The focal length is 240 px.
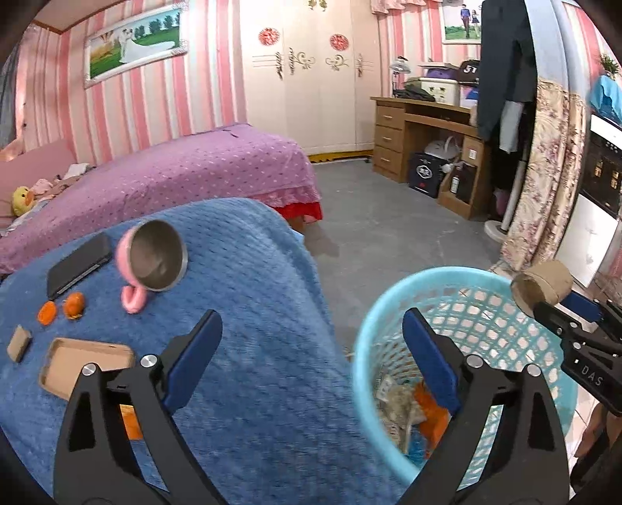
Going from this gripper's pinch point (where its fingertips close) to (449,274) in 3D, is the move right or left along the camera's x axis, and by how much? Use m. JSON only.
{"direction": "right", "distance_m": 0.159}

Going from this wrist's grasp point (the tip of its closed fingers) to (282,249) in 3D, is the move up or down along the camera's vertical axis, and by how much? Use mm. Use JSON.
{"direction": "up", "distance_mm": 32}

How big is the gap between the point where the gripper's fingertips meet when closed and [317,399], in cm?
7.1

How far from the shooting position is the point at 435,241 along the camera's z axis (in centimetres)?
116.6

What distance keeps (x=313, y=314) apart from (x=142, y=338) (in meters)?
0.176

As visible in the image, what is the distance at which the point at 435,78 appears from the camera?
1417 mm

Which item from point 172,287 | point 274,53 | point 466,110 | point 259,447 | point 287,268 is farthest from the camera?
point 274,53

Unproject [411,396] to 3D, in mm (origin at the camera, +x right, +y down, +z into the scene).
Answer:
(149, 220, 283)

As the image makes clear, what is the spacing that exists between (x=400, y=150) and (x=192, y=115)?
2.222 metres

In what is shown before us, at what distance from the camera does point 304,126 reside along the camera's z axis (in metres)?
2.214

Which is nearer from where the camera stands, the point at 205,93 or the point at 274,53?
the point at 274,53

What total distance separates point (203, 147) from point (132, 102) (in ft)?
6.345

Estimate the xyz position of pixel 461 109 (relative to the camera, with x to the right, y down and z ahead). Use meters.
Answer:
(0.960, -0.879, 1.123)

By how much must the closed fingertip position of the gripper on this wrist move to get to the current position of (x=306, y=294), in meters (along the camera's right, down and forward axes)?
(-0.005, 0.020, 0.145)

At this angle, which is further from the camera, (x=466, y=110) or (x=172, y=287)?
(x=466, y=110)

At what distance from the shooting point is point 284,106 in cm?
202.1

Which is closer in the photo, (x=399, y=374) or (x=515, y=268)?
(x=399, y=374)

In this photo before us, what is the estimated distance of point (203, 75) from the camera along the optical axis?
77.40 inches

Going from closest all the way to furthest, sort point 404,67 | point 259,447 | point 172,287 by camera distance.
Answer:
1. point 259,447
2. point 172,287
3. point 404,67

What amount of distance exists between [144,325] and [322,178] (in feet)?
6.458

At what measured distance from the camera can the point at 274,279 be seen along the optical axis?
0.249 meters

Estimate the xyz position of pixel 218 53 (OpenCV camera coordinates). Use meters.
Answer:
(-1.030, -2.169, 1.880)

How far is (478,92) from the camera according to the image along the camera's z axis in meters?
0.856

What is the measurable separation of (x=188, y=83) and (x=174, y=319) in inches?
112.09

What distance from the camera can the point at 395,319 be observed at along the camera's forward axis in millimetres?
232

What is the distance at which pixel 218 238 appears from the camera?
296 millimetres

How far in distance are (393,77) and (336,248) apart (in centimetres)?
201.0
